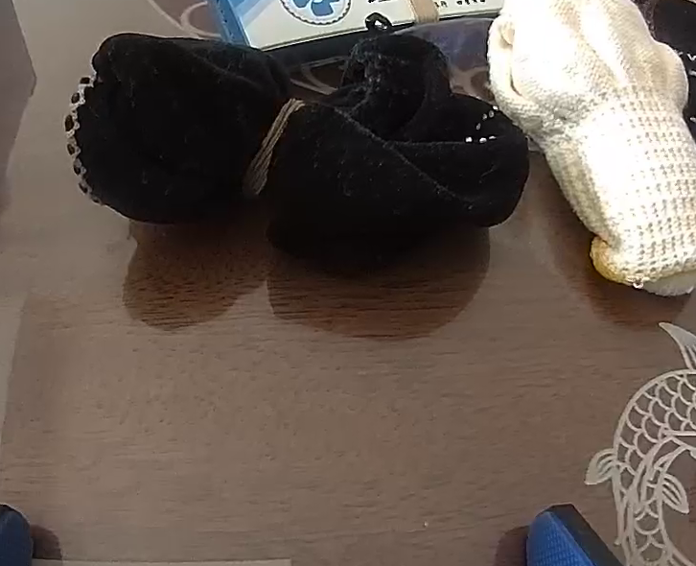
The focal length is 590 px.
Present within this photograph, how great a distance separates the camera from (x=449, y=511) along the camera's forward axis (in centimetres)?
11.5

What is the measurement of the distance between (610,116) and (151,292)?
130mm

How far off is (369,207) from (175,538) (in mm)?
79

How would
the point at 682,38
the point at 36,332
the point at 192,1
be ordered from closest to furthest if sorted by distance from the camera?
the point at 36,332
the point at 682,38
the point at 192,1

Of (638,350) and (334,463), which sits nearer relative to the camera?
(334,463)

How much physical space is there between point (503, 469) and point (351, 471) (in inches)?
1.33

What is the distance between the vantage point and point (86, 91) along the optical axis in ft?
0.374

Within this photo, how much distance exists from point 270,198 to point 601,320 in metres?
0.091

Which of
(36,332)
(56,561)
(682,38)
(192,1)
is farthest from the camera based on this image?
(192,1)

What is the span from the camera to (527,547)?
0.358 ft

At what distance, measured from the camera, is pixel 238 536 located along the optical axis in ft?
0.352

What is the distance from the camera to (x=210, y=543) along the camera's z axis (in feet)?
0.347

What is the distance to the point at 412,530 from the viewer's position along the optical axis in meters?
0.112

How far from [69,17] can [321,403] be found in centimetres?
20.2

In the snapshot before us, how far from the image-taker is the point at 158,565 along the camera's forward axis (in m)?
0.102

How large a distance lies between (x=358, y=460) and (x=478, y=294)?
0.054 meters

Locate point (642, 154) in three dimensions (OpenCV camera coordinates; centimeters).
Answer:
(8.0, -3.6, 14.4)

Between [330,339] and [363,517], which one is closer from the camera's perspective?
[363,517]

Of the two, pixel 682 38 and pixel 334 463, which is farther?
pixel 682 38

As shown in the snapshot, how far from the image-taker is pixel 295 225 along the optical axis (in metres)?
0.132

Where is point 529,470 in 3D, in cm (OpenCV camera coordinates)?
(4.1, 4.0, 12.2)

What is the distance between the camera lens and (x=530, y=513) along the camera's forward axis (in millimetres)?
116

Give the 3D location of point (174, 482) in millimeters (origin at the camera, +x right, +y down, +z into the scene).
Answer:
(-35, 41, 112)
